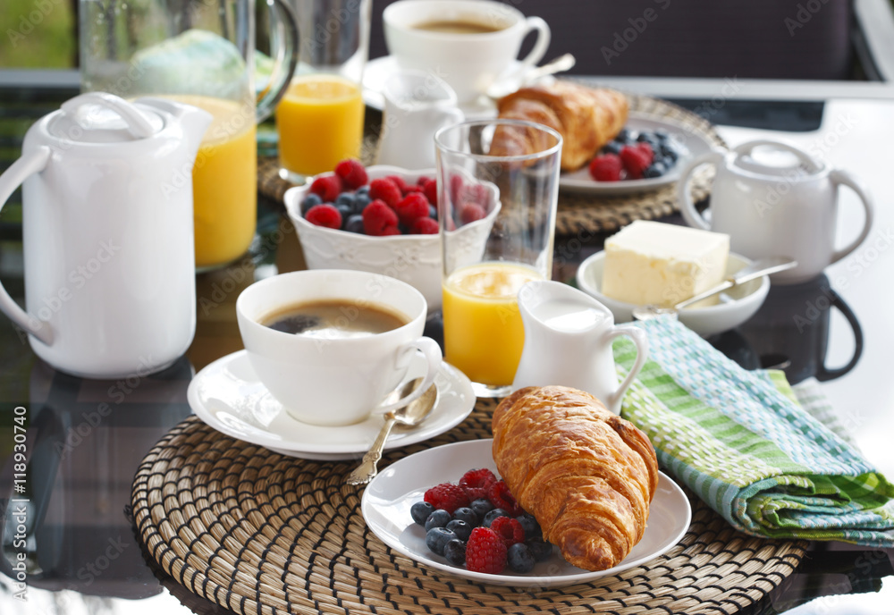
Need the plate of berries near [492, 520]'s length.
0.165 m
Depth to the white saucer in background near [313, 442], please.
0.879 m
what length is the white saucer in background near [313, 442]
0.160 m
